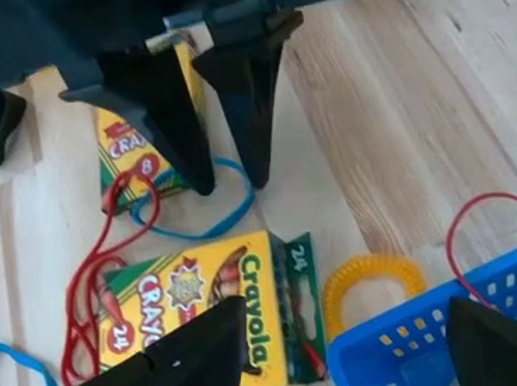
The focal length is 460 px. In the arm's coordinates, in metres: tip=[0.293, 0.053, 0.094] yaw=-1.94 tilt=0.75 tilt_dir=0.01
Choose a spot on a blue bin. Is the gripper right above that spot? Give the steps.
Blue bin: pixel (428, 350)
Spot straight below the gripper: (390, 343)
Error right in the picture ≈ 0.012 m
Error up in the picture ≈ 0.000 m
Picture right, in the arm's axes = (cos(yaw), sin(yaw)) = (cos(-1.94), sin(-1.94)) = (-0.361, -0.933)
Picture up, in the arm's axes = (-sin(yaw), cos(yaw)) = (0.933, -0.361)
Move = error right × picture right + error up × picture up = 0.012 × (-0.361, -0.933) + 0.000 × (0.933, -0.361) = (-0.004, -0.011) m
Goal = tip + move = (0.293, 0.053) + (-0.004, -0.011) = (0.289, 0.042) m
Length of the move = √((-0.004)² + (-0.011)²) = 0.012 m
Lined up (within 0.02 m)? 0.012 < 0.02, so yes
